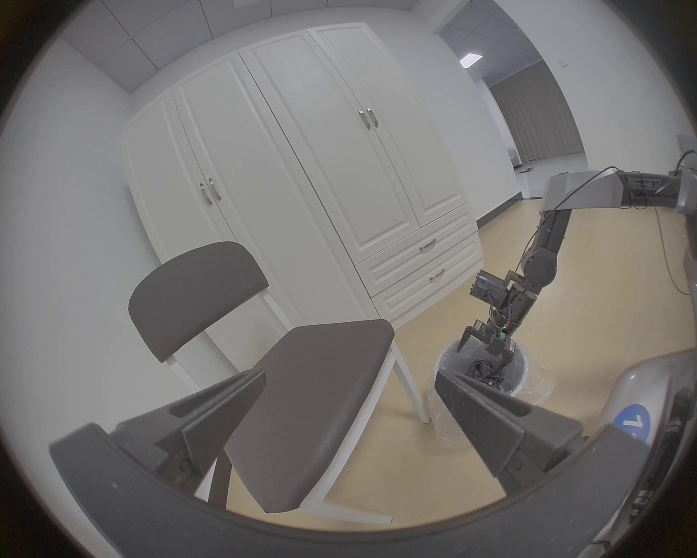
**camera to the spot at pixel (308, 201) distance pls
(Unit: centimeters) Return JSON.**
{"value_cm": 76.6}

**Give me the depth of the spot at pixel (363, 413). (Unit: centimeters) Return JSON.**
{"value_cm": 27.9}

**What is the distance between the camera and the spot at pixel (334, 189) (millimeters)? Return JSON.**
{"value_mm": 778}

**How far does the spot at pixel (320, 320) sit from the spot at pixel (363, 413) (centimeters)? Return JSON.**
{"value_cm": 63.8}

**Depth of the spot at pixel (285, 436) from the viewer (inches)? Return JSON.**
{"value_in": 8.7}

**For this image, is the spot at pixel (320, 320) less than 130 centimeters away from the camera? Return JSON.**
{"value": true}

